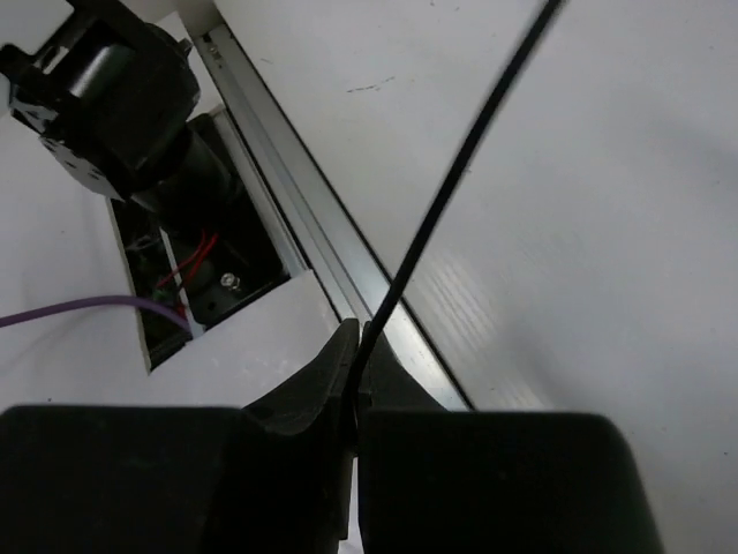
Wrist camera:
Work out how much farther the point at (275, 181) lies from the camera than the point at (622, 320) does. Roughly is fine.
12 centimeters, approximately.
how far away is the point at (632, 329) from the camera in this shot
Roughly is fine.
23 centimeters from the camera.
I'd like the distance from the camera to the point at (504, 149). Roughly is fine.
Somewhere near 31 centimeters.
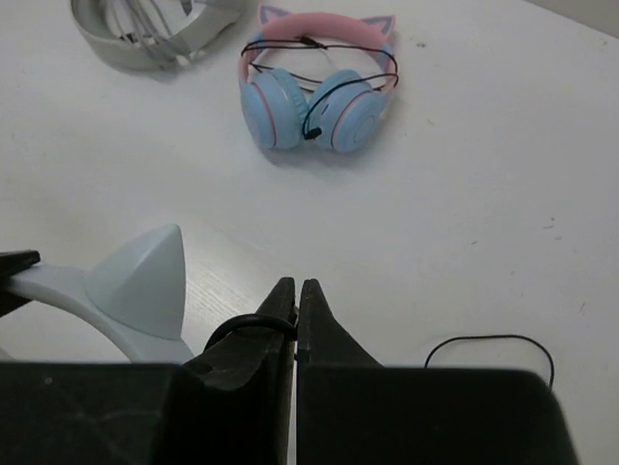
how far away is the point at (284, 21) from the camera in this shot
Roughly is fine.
53 centimeters from the camera.
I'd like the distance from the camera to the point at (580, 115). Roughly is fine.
Somewhere near 50 centimeters.
